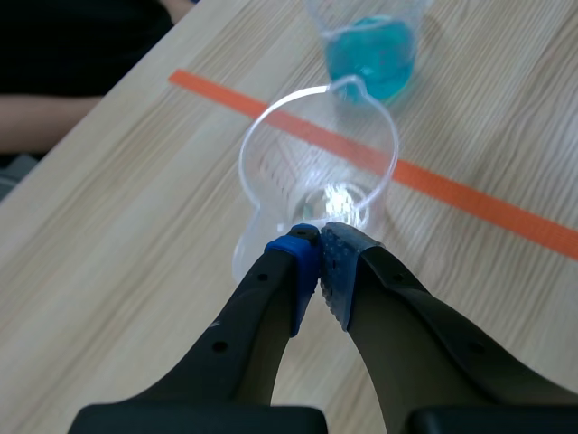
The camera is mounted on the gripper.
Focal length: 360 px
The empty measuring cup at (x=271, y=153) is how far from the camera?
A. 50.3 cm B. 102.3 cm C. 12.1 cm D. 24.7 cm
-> D.
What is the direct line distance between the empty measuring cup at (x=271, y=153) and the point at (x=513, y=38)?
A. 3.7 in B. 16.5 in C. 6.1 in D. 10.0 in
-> D.
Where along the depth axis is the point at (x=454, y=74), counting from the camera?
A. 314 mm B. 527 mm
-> A.
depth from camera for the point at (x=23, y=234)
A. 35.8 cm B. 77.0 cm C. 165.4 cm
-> A.
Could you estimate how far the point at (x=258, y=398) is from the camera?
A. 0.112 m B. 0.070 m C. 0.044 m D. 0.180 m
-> B.
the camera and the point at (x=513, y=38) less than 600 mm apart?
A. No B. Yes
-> B.
